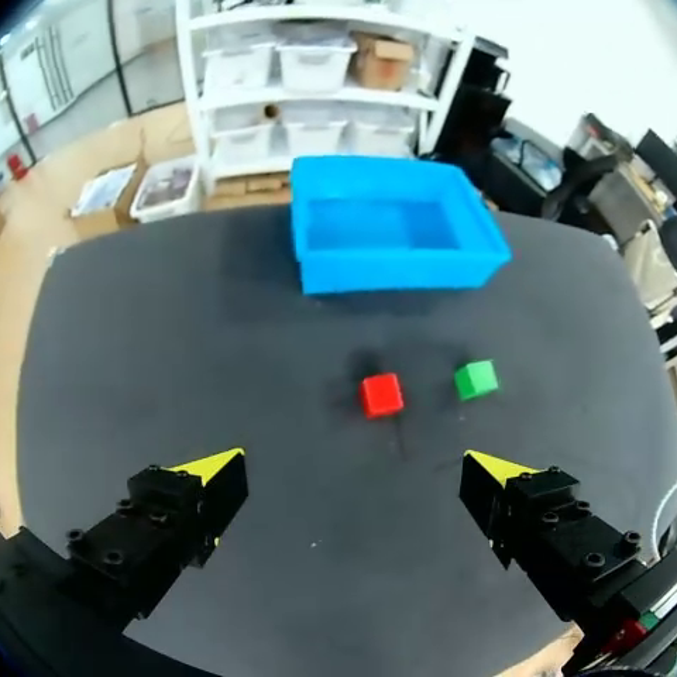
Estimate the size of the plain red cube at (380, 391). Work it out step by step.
Physical size: about 3.5 cm
Edge pixels: (376, 375), (386, 415)
Size in pixels = sqrt((386 - 376)^2 + (415 - 375)^2) = 41 px
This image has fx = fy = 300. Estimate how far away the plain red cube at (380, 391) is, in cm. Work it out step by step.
Distance = focal length * physical size / size in pixels = 300 * 3.5 / 41 = 25.6 cm
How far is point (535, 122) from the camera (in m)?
1.418
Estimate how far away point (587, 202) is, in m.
1.516
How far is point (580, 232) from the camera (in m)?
0.481
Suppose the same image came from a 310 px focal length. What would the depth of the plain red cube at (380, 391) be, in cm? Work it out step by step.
Distance = focal length * physical size / size in pixels = 310 * 3.5 / 41 = 26.5 cm
